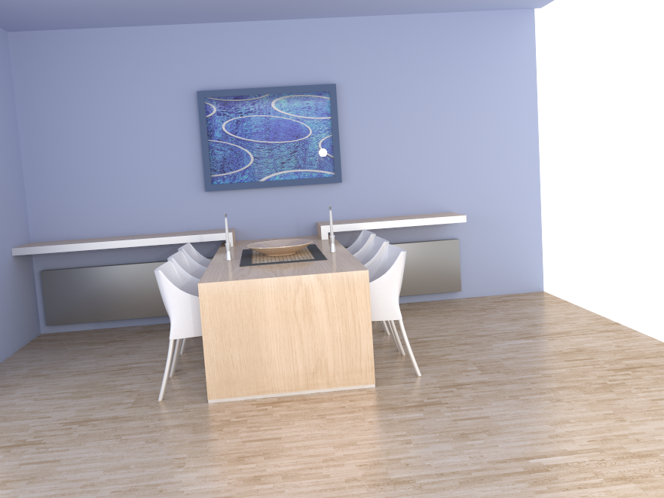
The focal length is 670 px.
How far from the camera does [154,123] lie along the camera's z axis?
6.01m

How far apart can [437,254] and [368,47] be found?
2.02 m

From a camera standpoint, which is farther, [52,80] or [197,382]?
[52,80]

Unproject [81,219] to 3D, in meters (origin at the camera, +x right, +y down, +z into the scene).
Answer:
(-2.26, -0.27, 6.04)

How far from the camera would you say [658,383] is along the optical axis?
3815 mm

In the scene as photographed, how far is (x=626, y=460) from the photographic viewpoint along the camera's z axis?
2.90m

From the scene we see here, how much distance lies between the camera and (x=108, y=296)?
239 inches

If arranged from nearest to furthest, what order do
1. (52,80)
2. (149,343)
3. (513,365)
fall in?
(513,365)
(149,343)
(52,80)

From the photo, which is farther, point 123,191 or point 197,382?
point 123,191

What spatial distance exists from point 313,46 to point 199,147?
1395mm

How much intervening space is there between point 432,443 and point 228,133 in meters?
3.72

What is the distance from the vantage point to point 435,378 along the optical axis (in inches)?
163

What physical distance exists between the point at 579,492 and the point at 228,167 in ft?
14.0

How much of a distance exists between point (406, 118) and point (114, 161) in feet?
8.88

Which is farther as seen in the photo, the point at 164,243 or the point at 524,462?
the point at 164,243

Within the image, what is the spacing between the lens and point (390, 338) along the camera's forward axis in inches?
203

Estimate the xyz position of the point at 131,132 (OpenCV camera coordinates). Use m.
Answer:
(-1.81, -1.05, 6.00)

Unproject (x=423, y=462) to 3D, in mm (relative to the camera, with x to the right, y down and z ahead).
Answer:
(410, 954, 3001)

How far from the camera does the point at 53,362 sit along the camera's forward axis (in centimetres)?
512

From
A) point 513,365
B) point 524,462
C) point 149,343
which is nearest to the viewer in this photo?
point 524,462

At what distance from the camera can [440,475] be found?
2877 millimetres

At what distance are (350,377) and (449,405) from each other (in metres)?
0.65

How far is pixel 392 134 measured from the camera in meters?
6.24
